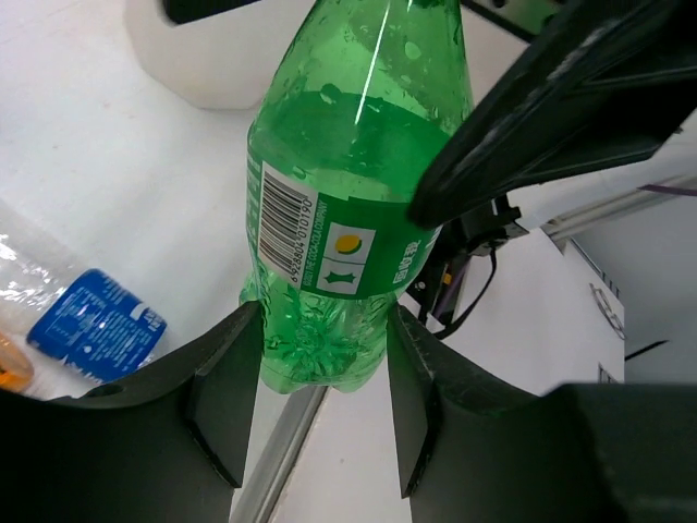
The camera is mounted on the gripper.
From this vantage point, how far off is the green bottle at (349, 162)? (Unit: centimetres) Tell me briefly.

The depth of the green bottle at (349, 162) is 10.4 cm.

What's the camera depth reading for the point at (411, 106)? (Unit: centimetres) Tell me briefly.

The camera depth at the point at (411, 106) is 10.6 cm.

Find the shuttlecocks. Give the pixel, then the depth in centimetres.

I'd need a view that shows the shuttlecocks, and this one doesn't.

